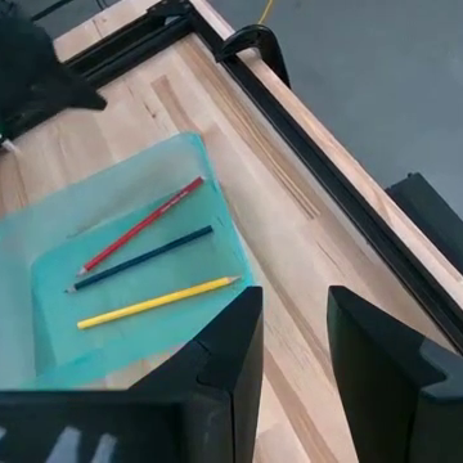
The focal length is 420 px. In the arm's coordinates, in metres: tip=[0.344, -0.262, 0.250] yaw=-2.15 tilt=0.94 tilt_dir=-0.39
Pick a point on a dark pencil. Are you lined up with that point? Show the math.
Dark pencil: at (149, 254)
Going straight down, the gripper lands at: (357, 428)
Gap right in the picture ≈ -0.197 m
Gap up in the picture ≈ 0.176 m
Picture right, in the arm's axes = (cos(yaw), sin(yaw)) = (cos(-2.15), sin(-2.15)) = (-0.547, -0.837)
Picture up, in the arm's axes = (-sin(yaw), cos(yaw)) = (0.837, -0.547)
Move = gap right × picture right + gap up × picture up = -0.197 × (-0.547, -0.837) + 0.176 × (0.837, -0.547) = (0.255, 0.069) m
Target = tip + move = (0.344, -0.262) + (0.255, 0.069) = (0.599, -0.193) m
Distance to move = √(0.255² + 0.069²) = 0.264 m
Lined up (within 0.02 m)? 0.264 ≥ 0.02, so no
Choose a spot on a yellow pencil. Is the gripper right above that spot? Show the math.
Yellow pencil: at (156, 302)
Going straight down, the gripper lands at: (357, 428)
Gap right in the picture ≈ -0.183 m
Gap up in the picture ≈ 0.118 m
Picture right, in the arm's axes = (cos(yaw), sin(yaw)) = (cos(-2.15), sin(-2.15)) = (-0.547, -0.837)
Picture up, in the arm's axes = (-sin(yaw), cos(yaw)) = (0.837, -0.547)
Move = gap right × picture right + gap up × picture up = -0.183 × (-0.547, -0.837) + 0.118 × (0.837, -0.547) = (0.199, 0.089) m
Target = tip + move = (0.344, -0.262) + (0.199, 0.089) = (0.543, -0.173) m
Distance to move = √(0.199² + 0.089²) = 0.218 m
Lined up (within 0.02 m)? 0.218 ≥ 0.02, so no
